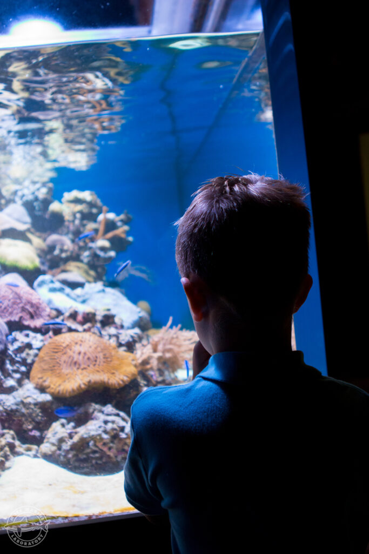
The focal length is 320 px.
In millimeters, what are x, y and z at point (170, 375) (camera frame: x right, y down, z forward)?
(-206, 1495, 4902)

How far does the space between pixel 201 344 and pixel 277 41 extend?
2.16 metres

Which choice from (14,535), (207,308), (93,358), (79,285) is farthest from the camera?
(79,285)

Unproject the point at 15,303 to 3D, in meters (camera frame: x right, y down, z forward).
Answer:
(-2.19, 0.35, 4.18)

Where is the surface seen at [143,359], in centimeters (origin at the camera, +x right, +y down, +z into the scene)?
(-59, 119, 466)

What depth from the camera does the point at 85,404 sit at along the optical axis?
3.67m

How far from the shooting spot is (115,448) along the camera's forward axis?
11.0 ft

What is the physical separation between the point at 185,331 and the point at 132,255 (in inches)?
154

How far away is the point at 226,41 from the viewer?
473 cm

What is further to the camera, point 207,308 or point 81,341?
point 81,341

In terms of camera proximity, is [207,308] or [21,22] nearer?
[207,308]

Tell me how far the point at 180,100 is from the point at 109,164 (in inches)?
198

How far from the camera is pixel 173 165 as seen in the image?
44.0ft

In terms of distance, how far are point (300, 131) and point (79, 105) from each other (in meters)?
6.85

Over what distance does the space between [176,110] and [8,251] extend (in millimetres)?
5935

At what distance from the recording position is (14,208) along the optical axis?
21.2 ft

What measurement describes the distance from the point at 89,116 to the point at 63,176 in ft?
14.2

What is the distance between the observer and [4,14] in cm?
305

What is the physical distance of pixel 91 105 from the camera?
24.2 ft

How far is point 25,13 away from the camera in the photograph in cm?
305

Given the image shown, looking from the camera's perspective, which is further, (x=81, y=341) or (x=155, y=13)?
(x=81, y=341)

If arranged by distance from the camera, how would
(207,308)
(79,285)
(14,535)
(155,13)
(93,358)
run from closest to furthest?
1. (207,308)
2. (14,535)
3. (155,13)
4. (93,358)
5. (79,285)

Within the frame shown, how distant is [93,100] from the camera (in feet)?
23.4
